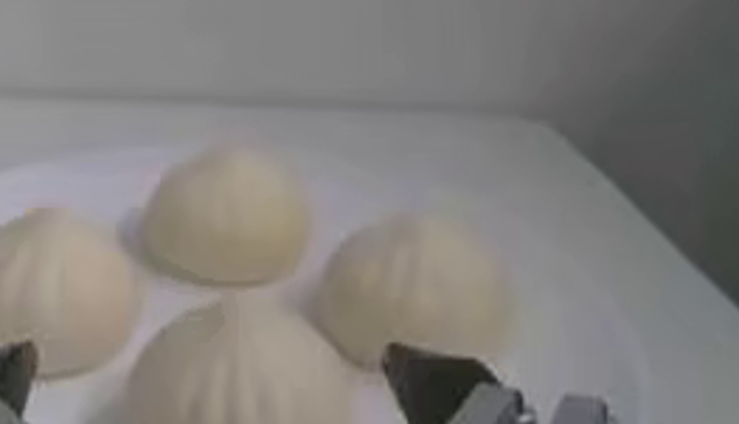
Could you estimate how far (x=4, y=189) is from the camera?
425 millimetres

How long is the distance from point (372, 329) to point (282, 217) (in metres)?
0.076

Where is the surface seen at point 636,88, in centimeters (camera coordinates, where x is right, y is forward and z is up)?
(18.8, 71.8, 9.1)

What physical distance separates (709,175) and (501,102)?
174mm

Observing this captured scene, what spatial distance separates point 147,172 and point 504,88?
0.317 metres

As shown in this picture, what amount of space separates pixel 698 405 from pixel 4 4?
48.0cm

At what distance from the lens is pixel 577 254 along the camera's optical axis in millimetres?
532

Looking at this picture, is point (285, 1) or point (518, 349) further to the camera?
point (285, 1)

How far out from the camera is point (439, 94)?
2.276 ft

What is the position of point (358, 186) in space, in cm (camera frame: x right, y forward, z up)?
(-0.8, 51.0, 1.4)

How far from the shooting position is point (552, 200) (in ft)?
1.945

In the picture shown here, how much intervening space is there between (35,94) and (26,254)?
33.5cm

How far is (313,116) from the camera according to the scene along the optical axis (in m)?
0.675

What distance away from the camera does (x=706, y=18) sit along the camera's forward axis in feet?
2.304

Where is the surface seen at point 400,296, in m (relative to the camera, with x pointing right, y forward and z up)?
(0.010, 0.372, -0.032)

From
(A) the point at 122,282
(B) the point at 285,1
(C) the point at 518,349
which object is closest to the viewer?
(A) the point at 122,282

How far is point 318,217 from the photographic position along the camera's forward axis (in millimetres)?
483

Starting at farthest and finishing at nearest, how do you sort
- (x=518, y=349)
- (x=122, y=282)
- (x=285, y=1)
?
(x=285, y=1) → (x=518, y=349) → (x=122, y=282)

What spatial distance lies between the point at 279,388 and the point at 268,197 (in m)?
0.143

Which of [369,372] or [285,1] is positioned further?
[285,1]

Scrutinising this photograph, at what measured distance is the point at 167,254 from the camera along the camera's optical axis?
16.75 inches

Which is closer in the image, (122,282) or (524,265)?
(122,282)

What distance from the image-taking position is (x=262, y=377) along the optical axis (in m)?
0.289
